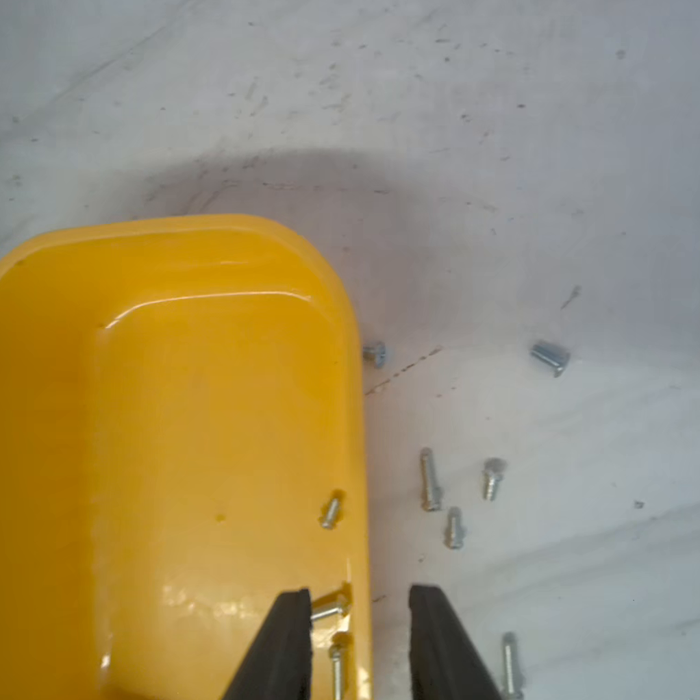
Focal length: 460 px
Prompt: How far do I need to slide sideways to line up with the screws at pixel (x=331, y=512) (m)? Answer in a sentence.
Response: To line the gripper up with the screws at pixel (x=331, y=512), it needs to move 0.013 metres to the left.

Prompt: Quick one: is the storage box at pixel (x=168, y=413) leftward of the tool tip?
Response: yes

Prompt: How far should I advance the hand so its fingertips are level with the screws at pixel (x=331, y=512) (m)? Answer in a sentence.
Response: The axial distance from the jaws to the screws at pixel (x=331, y=512) is 0.105 metres.

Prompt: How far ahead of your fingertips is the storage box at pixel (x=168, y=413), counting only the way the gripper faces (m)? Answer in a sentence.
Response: To be level with the storage box at pixel (x=168, y=413), the gripper must still advance 0.139 metres.

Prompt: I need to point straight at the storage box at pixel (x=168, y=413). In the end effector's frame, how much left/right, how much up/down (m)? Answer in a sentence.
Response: The sideways and vertical offset from the gripper's axis to the storage box at pixel (x=168, y=413) is 0.099 metres to the left and 0.045 metres down.

